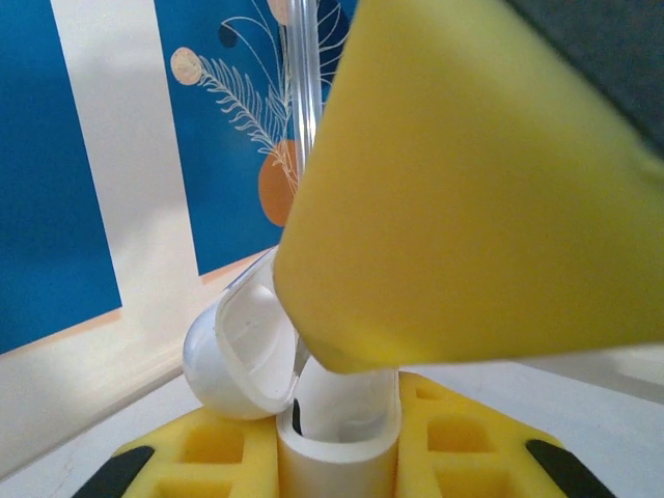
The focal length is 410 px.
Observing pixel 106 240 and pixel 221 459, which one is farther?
pixel 106 240

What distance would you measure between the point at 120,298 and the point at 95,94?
0.261 m

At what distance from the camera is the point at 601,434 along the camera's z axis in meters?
0.461

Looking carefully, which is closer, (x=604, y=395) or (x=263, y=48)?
(x=604, y=395)

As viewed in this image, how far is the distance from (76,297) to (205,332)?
53.7cm

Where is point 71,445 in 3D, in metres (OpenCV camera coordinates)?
(-0.316, 0.240, 0.487)

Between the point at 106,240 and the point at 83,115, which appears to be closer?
the point at 83,115

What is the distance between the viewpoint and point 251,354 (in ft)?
0.217

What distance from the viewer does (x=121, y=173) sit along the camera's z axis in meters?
0.526

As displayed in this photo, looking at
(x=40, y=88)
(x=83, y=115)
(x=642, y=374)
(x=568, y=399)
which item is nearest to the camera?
(x=40, y=88)

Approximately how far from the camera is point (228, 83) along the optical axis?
640mm

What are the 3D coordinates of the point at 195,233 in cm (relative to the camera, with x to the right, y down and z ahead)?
(-21.3, -2.0, 63.1)

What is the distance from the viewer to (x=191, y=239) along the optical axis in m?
0.626

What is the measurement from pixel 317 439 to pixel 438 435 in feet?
0.069

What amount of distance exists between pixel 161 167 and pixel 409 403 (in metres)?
0.575

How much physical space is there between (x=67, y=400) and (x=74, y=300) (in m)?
0.131

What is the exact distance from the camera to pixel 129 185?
53.7cm

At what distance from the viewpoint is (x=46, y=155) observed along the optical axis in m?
0.455

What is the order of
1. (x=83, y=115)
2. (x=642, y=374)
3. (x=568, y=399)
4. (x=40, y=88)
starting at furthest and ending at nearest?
(x=642, y=374)
(x=568, y=399)
(x=83, y=115)
(x=40, y=88)

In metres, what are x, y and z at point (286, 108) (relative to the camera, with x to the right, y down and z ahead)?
(-0.085, -0.256, 0.754)

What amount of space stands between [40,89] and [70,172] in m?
0.092

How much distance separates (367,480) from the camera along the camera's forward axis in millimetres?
60

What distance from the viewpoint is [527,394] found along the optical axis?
530mm
